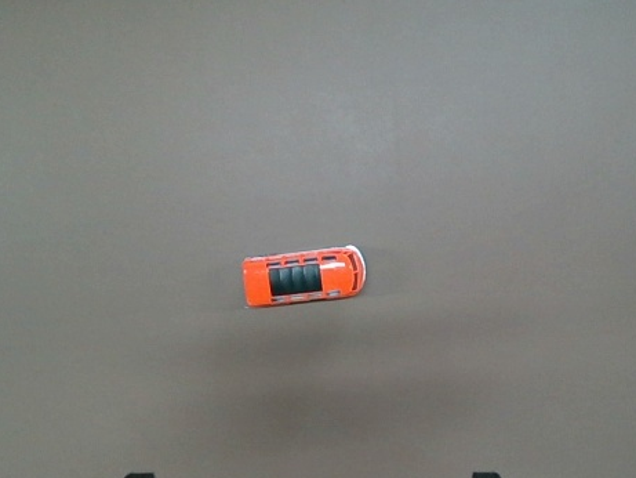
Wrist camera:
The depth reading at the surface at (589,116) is 21.6 inches.
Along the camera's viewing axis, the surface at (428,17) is 21.9 inches out.
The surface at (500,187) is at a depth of 22.0 inches.
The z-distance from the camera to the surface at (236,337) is 23.0 inches.
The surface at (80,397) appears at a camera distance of 23.6 inches.
